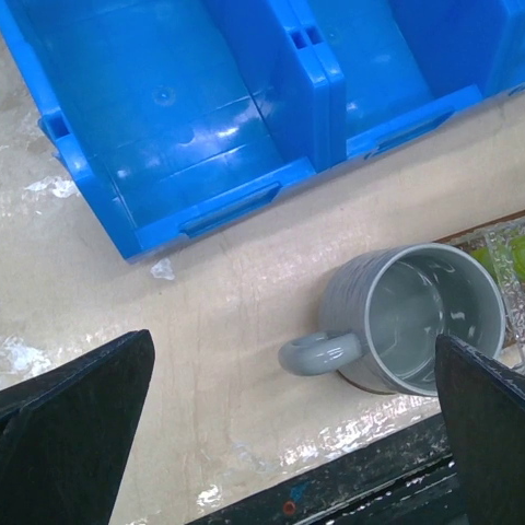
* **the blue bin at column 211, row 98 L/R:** left
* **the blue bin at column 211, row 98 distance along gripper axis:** 26.6 cm
